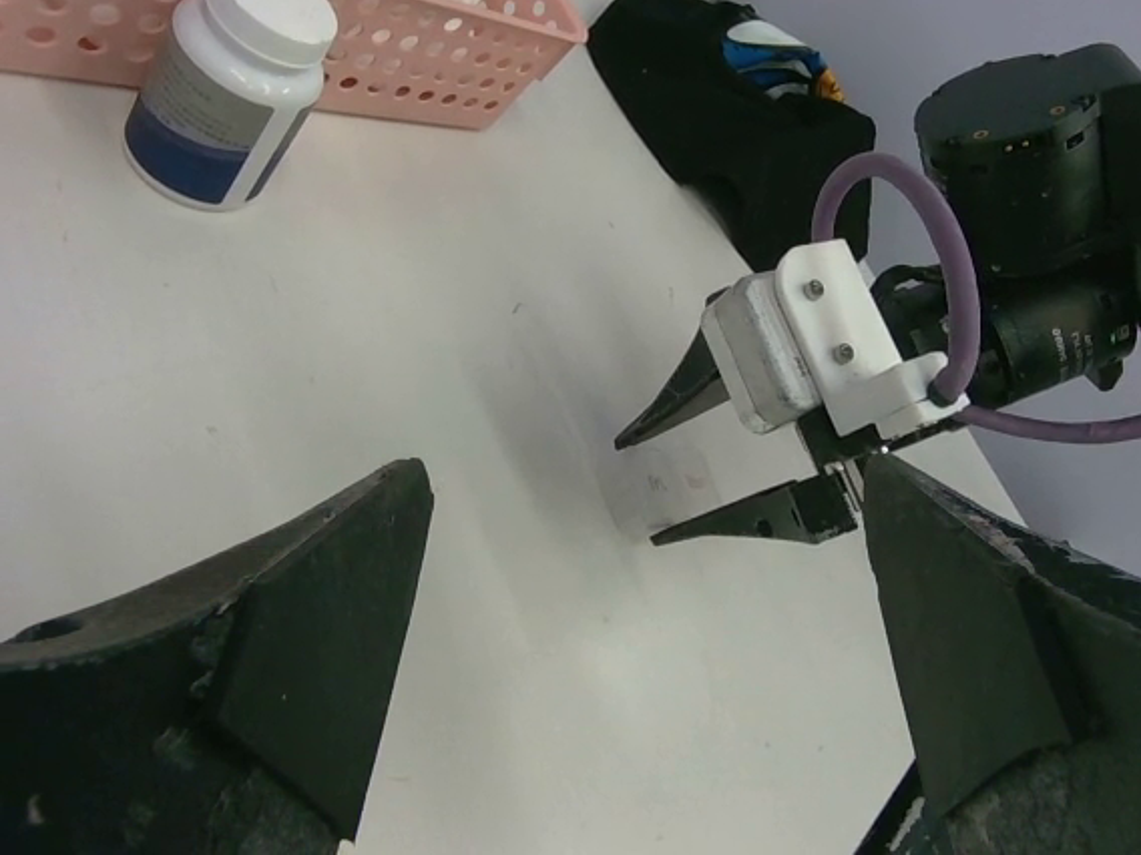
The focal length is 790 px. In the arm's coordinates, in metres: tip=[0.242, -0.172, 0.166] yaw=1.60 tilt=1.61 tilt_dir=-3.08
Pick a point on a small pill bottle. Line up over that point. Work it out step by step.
Small pill bottle: at (230, 93)
Going straight down, the gripper lands at: (310, 706)
Offset right in the picture ≈ -0.102 m
Offset up in the picture ≈ 0.159 m
Picture right, in the arm's axes = (cos(yaw), sin(yaw)) = (cos(1.60), sin(1.60)) = (-0.029, 1.000)
Picture up, in the arm's axes = (-sin(yaw), cos(yaw)) = (-1.000, -0.029)
Move = offset right × picture right + offset up × picture up = -0.102 × (-0.029, 1.000) + 0.159 × (-1.000, -0.029) = (-0.156, -0.107) m
New position = tip + move = (0.242, -0.172) + (-0.156, -0.107) = (0.086, -0.279) m
Length of the move = √((-0.156)² + (-0.107)²) = 0.189 m
Lined up before the move (within 0.02 m)? 0.189 ≥ 0.02, so no
